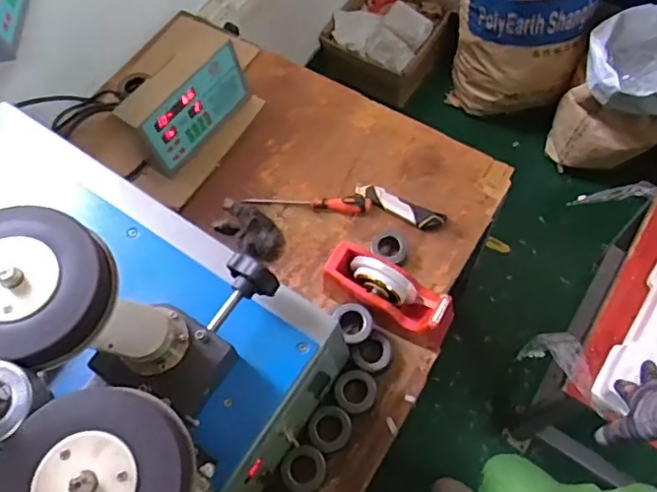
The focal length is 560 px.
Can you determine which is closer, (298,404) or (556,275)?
(298,404)

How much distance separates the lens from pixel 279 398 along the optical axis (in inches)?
26.40

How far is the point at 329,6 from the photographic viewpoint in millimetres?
1719

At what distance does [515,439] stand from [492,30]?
1053 millimetres

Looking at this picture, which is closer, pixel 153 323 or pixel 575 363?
pixel 153 323

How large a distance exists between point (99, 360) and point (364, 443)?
387mm

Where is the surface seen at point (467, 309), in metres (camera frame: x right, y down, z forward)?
(0.377, 0.172, 1.511)

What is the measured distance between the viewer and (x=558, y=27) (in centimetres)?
143.2

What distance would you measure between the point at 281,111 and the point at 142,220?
41.7 cm

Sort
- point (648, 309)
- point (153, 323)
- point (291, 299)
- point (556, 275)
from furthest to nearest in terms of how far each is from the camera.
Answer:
point (556, 275) → point (648, 309) → point (291, 299) → point (153, 323)

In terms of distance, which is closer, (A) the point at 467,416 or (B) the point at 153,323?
(B) the point at 153,323

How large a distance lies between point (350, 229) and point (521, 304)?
78.0cm

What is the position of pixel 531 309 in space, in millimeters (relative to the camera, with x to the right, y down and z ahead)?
(564, 176, 1538)

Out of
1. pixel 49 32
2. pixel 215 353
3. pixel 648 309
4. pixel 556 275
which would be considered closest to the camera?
pixel 215 353

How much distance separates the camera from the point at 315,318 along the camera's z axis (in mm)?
699

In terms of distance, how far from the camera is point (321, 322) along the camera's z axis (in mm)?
700

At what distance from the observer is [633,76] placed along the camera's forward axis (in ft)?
4.896

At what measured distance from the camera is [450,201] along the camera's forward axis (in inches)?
37.63

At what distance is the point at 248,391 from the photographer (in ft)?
2.205

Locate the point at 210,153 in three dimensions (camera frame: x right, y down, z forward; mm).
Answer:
(-215, -168, 1035)

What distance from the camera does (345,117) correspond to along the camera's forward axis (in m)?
1.047

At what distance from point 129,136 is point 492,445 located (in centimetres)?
108.0

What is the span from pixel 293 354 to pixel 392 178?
1.357 feet
